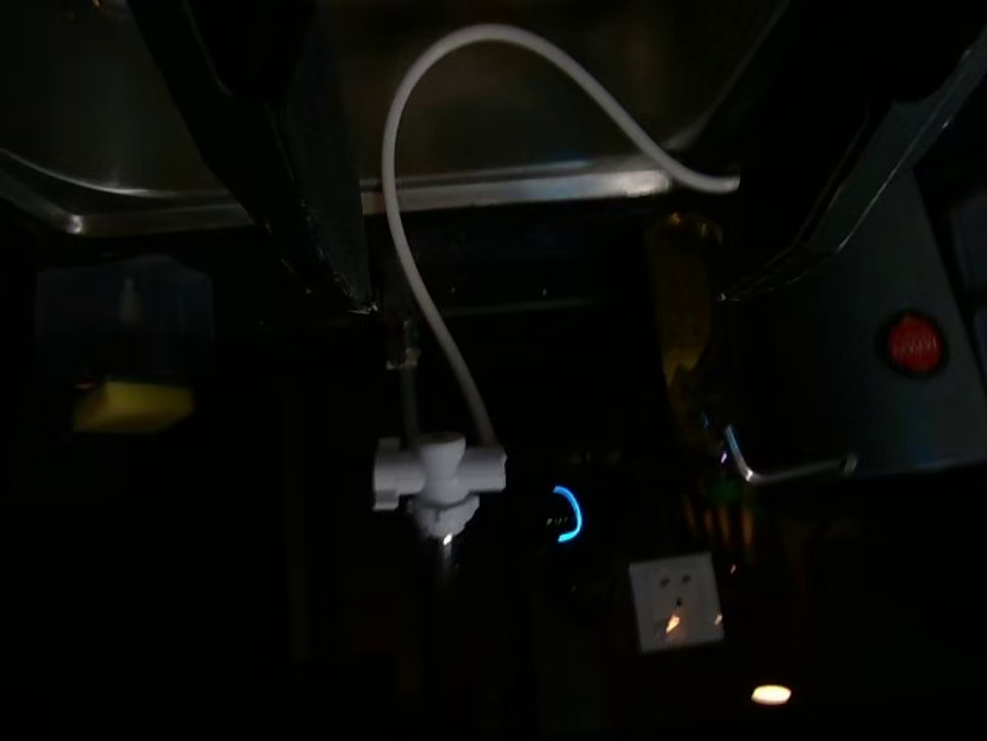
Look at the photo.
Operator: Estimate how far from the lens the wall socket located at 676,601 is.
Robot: About 58.9 cm from the camera.
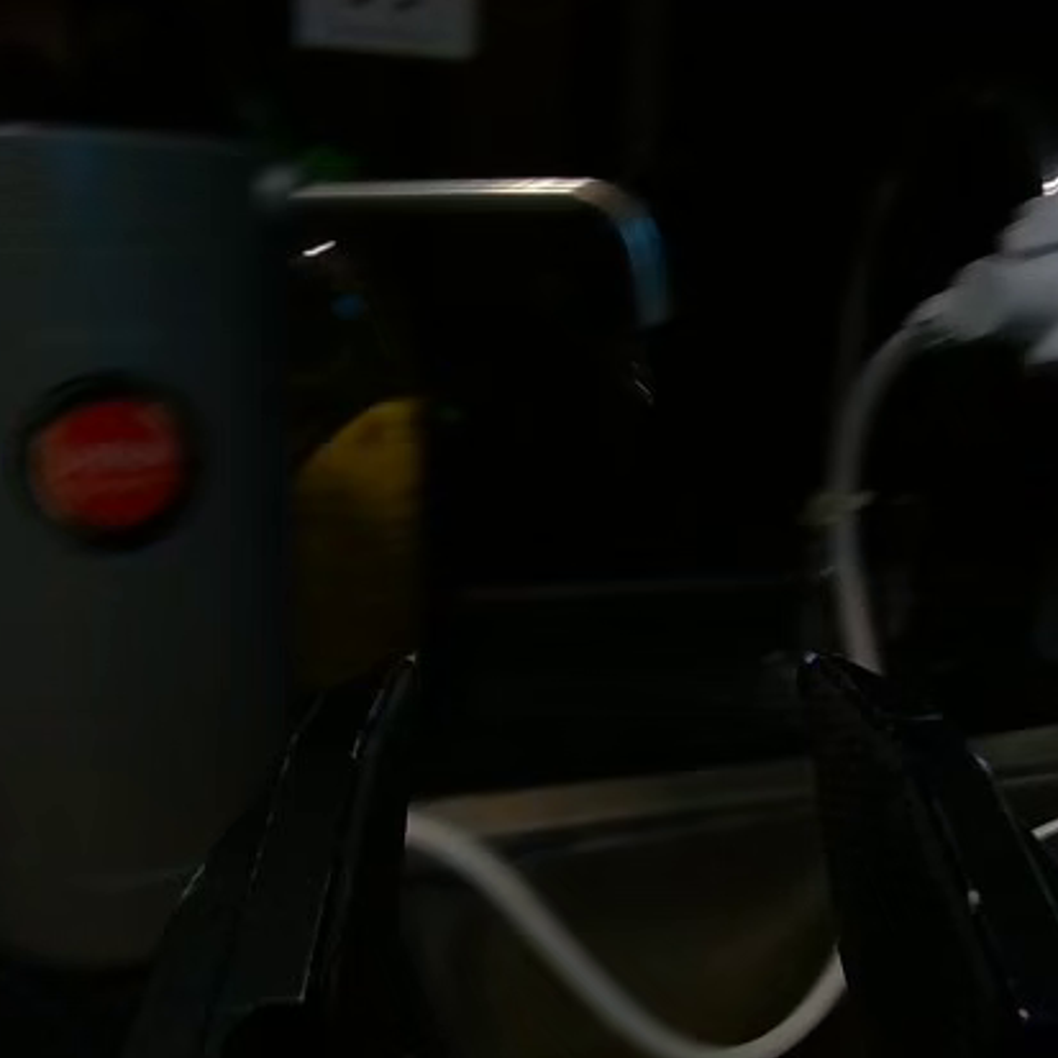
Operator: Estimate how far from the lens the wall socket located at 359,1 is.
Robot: About 45.6 cm from the camera.
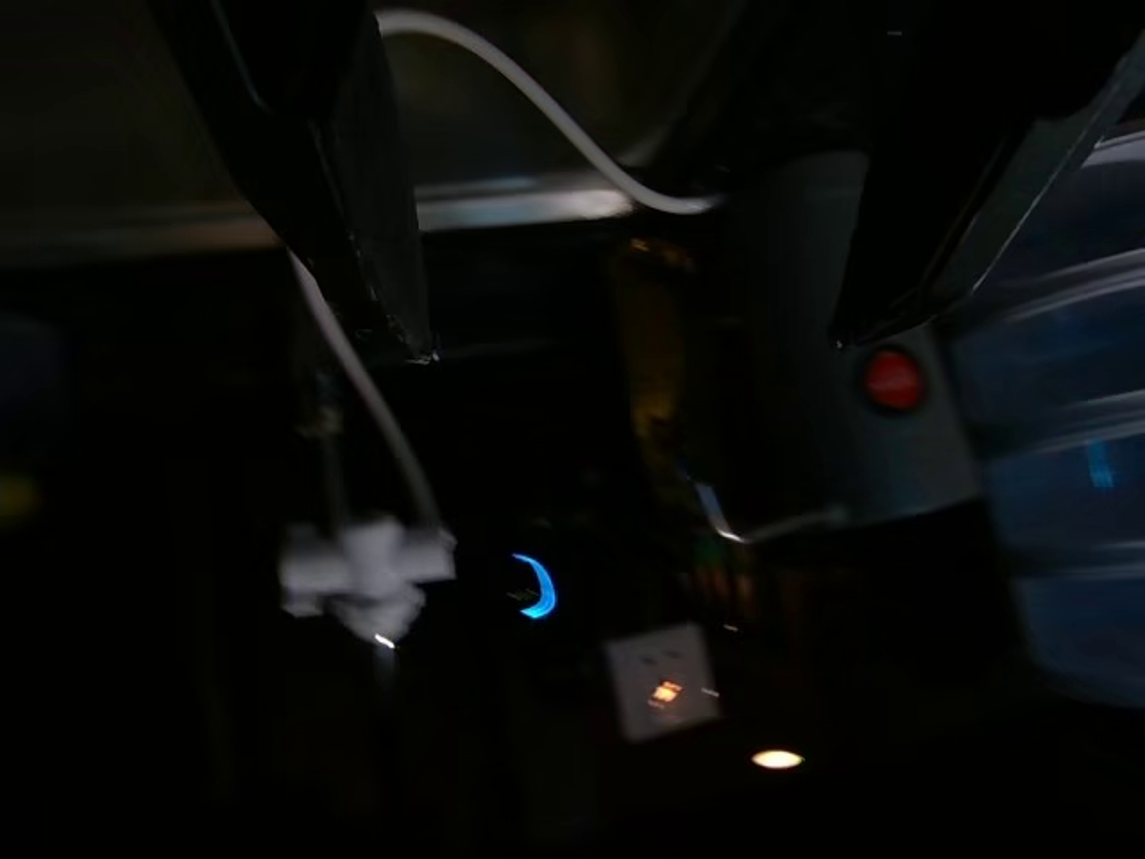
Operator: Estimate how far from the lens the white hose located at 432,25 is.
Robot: About 46.7 cm from the camera.
